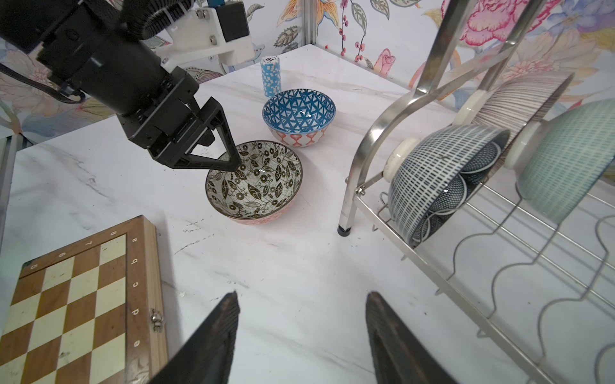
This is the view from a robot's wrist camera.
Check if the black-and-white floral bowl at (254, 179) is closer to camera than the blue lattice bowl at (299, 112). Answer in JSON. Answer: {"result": true}
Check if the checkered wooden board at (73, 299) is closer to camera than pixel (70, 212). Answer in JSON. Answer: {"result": true}
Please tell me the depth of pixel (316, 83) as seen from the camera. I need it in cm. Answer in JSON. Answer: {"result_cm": 50.7}
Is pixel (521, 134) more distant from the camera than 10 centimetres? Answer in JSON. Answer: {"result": true}
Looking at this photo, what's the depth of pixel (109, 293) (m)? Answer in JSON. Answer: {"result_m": 0.208}
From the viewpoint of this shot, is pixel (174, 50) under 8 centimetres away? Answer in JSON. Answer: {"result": false}
